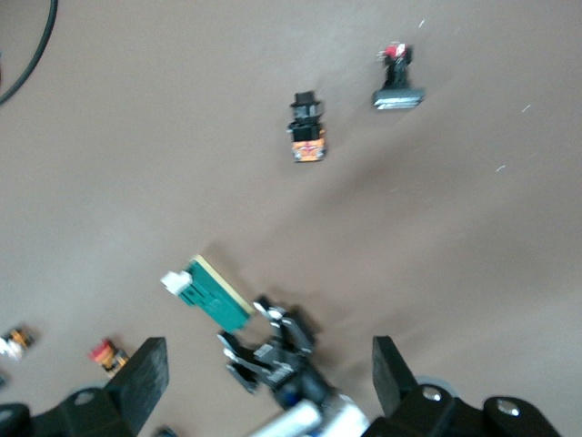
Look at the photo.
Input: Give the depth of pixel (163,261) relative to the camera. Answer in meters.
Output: 0.531 meters.
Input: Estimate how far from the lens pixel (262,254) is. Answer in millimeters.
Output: 499 millimeters.
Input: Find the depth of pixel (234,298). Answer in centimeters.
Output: 51.8 centimeters.
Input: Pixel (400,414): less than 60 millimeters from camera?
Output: No.
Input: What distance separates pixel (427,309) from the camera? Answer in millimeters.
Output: 488 millimeters.
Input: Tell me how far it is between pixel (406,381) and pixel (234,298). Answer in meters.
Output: 0.427 meters.
